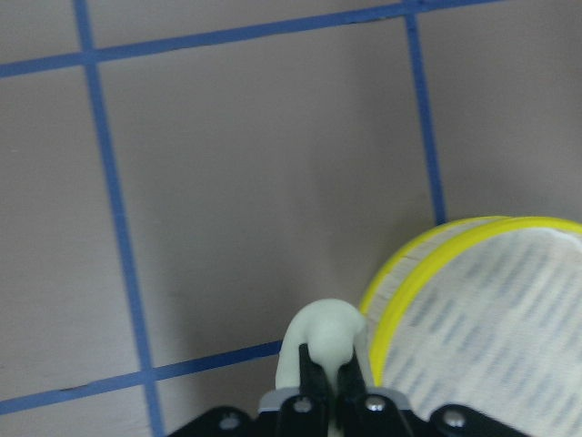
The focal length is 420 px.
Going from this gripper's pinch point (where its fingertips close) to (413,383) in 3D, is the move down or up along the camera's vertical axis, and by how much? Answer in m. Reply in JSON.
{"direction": "down", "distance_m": 0.063}

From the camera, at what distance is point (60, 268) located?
310 millimetres

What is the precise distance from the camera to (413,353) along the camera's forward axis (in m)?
0.309

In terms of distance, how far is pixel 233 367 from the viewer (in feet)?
1.055

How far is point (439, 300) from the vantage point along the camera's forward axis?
30.9cm

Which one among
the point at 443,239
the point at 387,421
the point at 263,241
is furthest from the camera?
the point at 263,241

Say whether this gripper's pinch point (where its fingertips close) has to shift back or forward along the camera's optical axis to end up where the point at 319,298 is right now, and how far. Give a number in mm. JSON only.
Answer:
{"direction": "forward", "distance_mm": 165}

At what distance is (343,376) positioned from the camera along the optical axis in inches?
5.25

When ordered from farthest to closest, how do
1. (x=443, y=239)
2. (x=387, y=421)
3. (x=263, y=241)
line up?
(x=263, y=241)
(x=443, y=239)
(x=387, y=421)

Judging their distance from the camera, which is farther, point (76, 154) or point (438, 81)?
point (438, 81)

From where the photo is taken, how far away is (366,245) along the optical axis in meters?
0.328

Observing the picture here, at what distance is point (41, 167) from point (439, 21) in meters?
0.322

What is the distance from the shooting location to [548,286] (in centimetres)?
30.8

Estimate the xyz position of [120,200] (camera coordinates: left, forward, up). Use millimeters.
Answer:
(130, 312, 13)

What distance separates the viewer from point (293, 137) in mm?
322

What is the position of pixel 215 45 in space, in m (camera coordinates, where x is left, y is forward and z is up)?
(0.059, 0.316, 0.129)

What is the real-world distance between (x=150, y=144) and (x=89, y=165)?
4.7 centimetres

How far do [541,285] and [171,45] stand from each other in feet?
1.068

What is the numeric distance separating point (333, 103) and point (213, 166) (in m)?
0.104

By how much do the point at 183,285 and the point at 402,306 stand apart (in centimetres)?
16.0

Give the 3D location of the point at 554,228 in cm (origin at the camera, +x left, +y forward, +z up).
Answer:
(-18.1, 29.3, -0.7)

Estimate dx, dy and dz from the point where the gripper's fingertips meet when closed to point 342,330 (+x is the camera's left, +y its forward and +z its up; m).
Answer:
(-0.007, 0.010, 0.013)

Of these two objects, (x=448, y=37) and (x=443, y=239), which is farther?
(x=448, y=37)

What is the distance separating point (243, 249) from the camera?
32.1 centimetres

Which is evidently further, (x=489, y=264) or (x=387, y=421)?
(x=489, y=264)

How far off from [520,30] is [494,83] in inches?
1.89

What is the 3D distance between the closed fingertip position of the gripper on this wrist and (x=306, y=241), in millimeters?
169
